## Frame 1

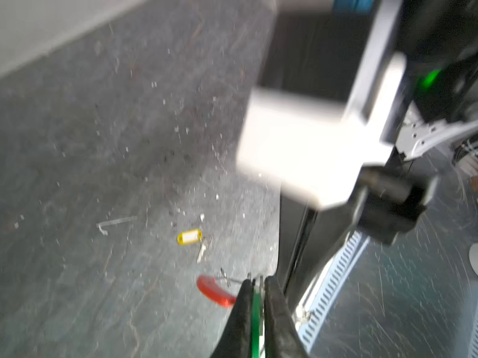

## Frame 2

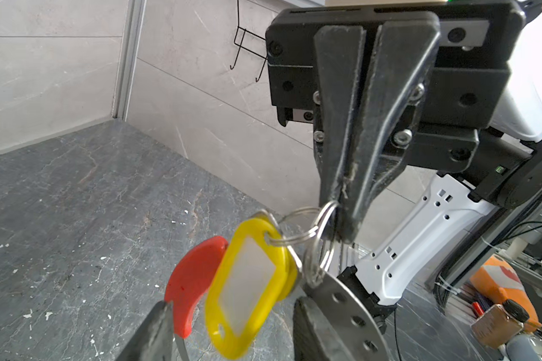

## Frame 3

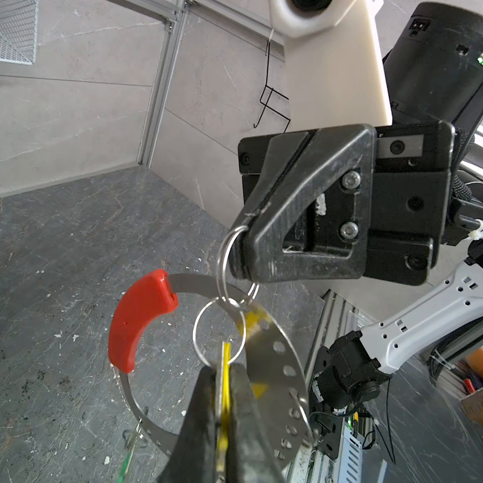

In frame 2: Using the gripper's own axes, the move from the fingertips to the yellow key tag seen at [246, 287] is 0.005 m right, 0.013 m up and 0.000 m forward.
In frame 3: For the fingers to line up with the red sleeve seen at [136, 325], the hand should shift 0.034 m left.
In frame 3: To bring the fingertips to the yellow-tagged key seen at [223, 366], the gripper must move 0.001 m right, 0.010 m up and 0.001 m back.
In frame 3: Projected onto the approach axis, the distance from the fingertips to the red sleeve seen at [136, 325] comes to 0.019 m.
